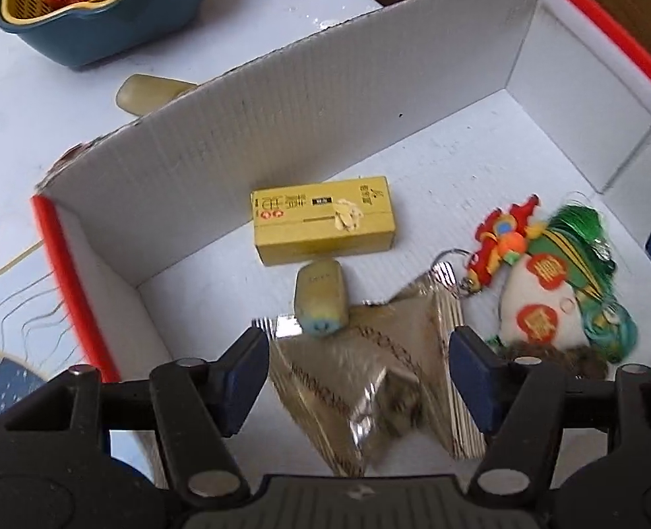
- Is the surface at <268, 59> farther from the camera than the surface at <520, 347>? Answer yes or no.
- no
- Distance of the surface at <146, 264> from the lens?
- I'd say 25.6 centimeters.
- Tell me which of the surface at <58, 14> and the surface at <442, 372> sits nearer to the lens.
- The surface at <442, 372> is closer.
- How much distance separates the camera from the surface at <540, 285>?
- The surface at <540, 285> sits about 22.5 centimeters away.
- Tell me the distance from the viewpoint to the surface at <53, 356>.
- 25.7 centimeters, roughly.
